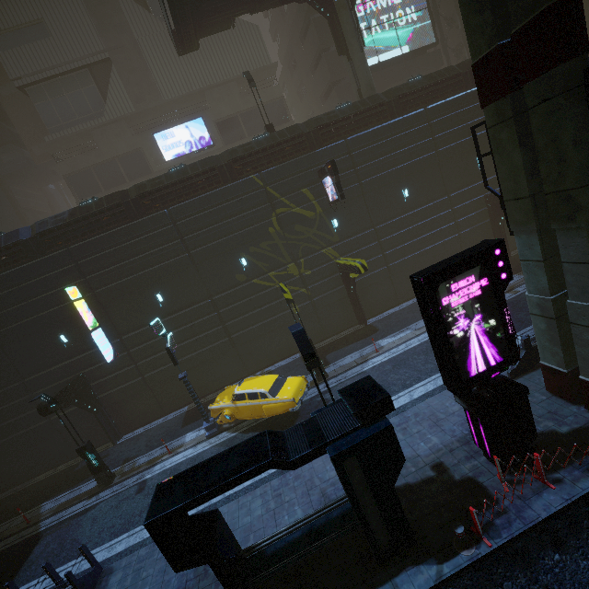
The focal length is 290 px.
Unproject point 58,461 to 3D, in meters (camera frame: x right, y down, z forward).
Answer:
(-15.09, 10.68, 18.83)

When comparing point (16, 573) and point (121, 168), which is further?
point (121, 168)

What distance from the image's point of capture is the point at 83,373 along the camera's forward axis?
18.0 meters

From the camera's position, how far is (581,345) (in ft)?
26.3

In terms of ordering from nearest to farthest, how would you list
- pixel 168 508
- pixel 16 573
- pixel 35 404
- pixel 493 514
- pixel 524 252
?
pixel 168 508
pixel 493 514
pixel 524 252
pixel 16 573
pixel 35 404

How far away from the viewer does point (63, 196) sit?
41.6 metres

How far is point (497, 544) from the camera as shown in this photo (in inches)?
263

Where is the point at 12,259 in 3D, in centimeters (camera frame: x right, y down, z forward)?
(-1631, -200, 1703)

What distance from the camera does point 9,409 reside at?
17.6m

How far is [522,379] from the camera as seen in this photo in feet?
35.3

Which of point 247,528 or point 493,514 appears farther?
point 247,528

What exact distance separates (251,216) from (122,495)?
15.9 meters

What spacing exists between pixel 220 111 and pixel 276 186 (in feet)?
61.3

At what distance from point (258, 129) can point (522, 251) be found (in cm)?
3074

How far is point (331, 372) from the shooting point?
646 inches

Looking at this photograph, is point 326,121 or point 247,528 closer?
point 247,528

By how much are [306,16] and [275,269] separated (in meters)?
26.4

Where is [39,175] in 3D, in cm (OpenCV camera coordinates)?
(-2913, -1359, 3359)

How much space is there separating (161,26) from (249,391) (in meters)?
36.0

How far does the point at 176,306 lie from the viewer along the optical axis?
18.7m

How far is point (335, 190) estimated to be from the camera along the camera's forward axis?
1712 cm

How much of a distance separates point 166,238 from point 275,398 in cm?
1163

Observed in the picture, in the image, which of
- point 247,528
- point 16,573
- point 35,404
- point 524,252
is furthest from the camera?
point 35,404
